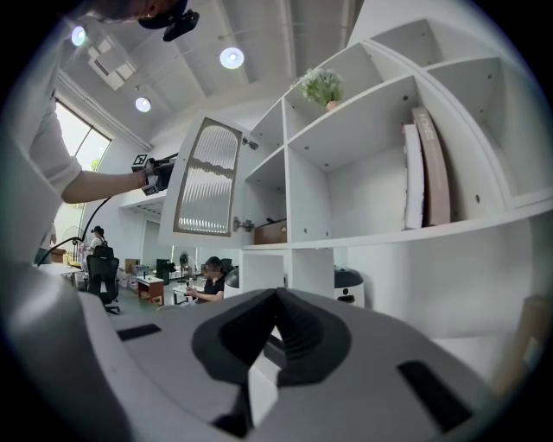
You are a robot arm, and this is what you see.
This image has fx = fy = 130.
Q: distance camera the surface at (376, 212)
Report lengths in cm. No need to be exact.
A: 37 centimeters or so.
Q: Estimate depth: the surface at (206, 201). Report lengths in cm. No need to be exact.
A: It's about 45 centimeters away.
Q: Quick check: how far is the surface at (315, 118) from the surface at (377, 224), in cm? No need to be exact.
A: Around 56 centimeters, point to point.
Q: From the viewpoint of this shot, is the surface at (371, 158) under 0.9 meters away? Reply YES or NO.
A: YES
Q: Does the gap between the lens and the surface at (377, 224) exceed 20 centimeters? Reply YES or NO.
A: YES
